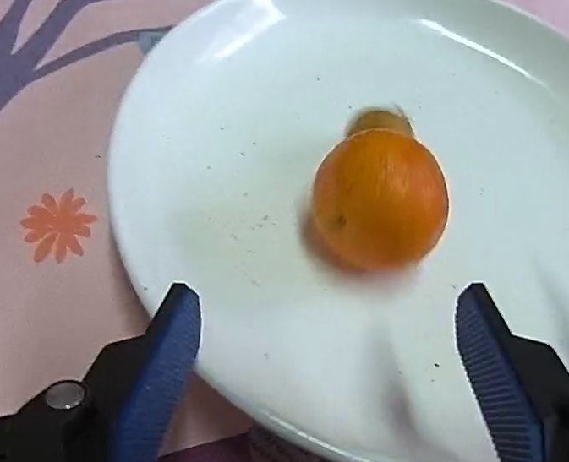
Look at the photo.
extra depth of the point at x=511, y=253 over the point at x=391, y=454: 7.1 cm
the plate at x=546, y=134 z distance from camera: 24.0 cm
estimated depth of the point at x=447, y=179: 22.0 cm
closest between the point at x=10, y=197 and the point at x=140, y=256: the point at x=140, y=256
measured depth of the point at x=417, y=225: 15.8 cm
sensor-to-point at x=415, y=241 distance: 16.1 cm
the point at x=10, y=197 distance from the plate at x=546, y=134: 26.0 cm
